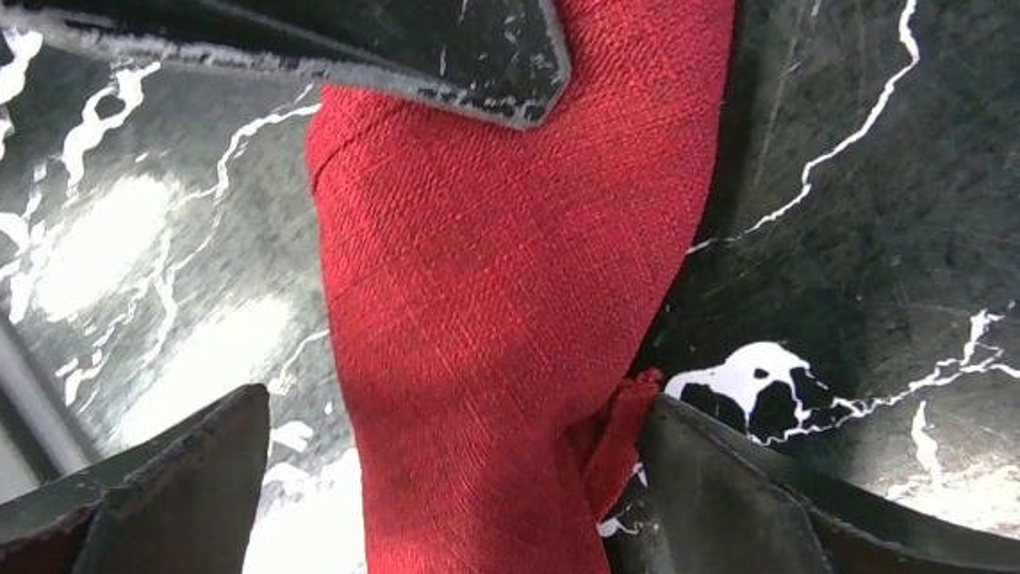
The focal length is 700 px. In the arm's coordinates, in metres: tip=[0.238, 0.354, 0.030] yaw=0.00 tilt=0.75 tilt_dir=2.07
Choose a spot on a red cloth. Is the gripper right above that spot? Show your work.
Red cloth: at (503, 262)
Spot straight below the gripper: (448, 410)
Offset right in the picture ≈ 0.019 m
Offset up in the picture ≈ 0.036 m
Picture right, in the arm's axes = (cos(yaw), sin(yaw)) = (cos(0.00), sin(0.00)) = (1.000, 0.000)
Picture up, in the arm's axes = (-sin(yaw), cos(yaw)) = (0.000, 1.000)
Move = offset right × picture right + offset up × picture up = 0.019 × (1.000, 0.000) + 0.036 × (0.000, 1.000) = (0.019, 0.036) m
Target = tip + move = (0.238, 0.354) + (0.019, 0.036) = (0.257, 0.390) m
Distance to move = √(0.019² + 0.036²) = 0.041 m
Lined up (within 0.02 m)? 0.041 ≥ 0.02, so no
